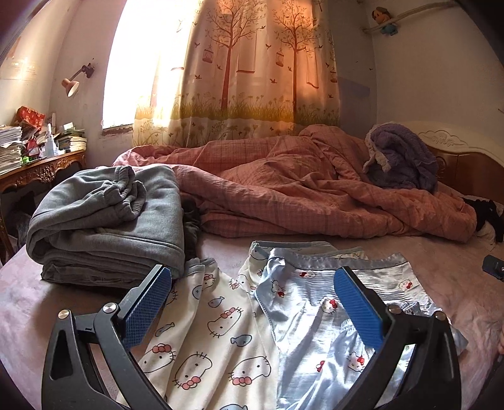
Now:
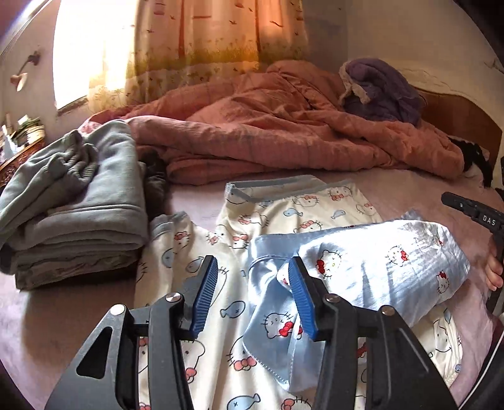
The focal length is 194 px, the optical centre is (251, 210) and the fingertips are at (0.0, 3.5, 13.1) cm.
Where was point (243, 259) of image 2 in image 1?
[256, 304]
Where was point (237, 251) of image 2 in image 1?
[252, 297]
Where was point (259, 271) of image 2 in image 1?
[269, 314]
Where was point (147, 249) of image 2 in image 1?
[180, 282]
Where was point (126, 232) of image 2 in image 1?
[168, 265]
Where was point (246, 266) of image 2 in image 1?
[257, 309]
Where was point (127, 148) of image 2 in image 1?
[173, 195]
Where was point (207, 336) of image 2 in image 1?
[216, 355]
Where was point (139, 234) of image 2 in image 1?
[177, 269]
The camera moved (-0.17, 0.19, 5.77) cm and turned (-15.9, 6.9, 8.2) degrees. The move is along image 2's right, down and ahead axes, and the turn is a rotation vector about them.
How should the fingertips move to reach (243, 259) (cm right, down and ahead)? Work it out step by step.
Match in image 1: (256, 304)
Lens distortion: too large to triangulate
Depth ≈ 21.4 cm
Right of the camera ≈ -0.9 cm
Down from the camera ≈ 5.6 cm
Offset = (right, down, depth) − fingertips = (-0.9, 5.6, 21.4) − (0.0, 3.5, 13.1) = (-0.9, 2.1, 8.3) cm
Would the fingertips close on that exact spot? no
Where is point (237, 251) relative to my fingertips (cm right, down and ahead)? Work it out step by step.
Match in image 1: (252, 297)
Lens distortion: too large to triangulate
Depth ≈ 22.1 cm
Right of the camera = (x − centre x) × depth ÷ focal length = (237 − 251) × 22.1 ÷ 194 = -1.6 cm
Down from the camera = (y − centre y) × depth ÷ focal length = (251 − 210) × 22.1 ÷ 194 = 4.7 cm
Offset = (right, down, depth) − fingertips = (-1.6, 4.7, 22.1) − (0.0, 3.5, 13.1) = (-1.6, 1.2, 9.0) cm
Would the fingertips close on that exact spot? no
